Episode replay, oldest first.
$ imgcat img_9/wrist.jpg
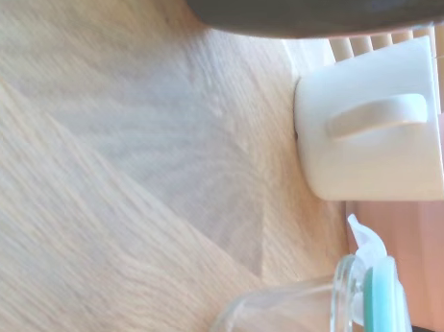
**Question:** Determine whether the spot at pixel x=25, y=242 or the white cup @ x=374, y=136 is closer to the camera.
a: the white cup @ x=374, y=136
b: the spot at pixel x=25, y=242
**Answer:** b: the spot at pixel x=25, y=242

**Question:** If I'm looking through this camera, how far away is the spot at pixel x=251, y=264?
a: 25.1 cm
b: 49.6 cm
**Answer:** a: 25.1 cm

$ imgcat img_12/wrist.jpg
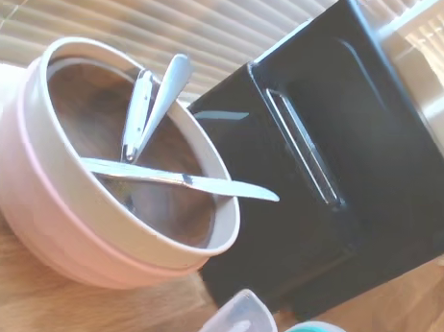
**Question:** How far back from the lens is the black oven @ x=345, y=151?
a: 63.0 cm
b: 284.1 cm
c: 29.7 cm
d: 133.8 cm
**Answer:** a: 63.0 cm

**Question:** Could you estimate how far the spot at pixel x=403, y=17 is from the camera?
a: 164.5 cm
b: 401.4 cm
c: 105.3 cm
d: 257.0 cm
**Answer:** c: 105.3 cm

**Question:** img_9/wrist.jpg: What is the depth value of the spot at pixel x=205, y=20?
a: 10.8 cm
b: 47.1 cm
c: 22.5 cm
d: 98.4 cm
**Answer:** c: 22.5 cm

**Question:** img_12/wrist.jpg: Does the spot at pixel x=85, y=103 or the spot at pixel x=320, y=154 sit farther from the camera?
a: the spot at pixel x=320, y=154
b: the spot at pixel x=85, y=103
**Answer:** a: the spot at pixel x=320, y=154

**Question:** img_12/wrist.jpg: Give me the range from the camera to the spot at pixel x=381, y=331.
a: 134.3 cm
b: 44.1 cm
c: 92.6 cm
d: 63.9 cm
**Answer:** c: 92.6 cm

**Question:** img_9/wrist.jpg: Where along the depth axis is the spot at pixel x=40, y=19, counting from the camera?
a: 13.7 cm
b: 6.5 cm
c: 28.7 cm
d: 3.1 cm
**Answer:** a: 13.7 cm

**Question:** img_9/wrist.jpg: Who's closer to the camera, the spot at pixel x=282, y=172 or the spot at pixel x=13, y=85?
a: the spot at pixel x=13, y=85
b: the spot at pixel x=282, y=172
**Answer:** a: the spot at pixel x=13, y=85

